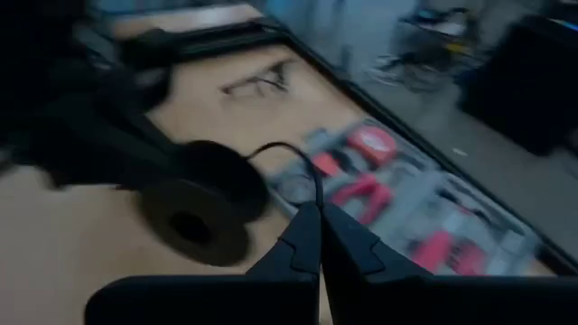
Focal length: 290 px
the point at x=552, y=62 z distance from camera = 152.1 centimeters
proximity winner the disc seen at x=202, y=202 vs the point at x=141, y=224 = the disc seen at x=202, y=202
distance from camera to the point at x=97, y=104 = 16.2 centimeters
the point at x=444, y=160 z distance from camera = 40.0 centimeters
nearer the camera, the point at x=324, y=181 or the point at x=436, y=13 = the point at x=324, y=181
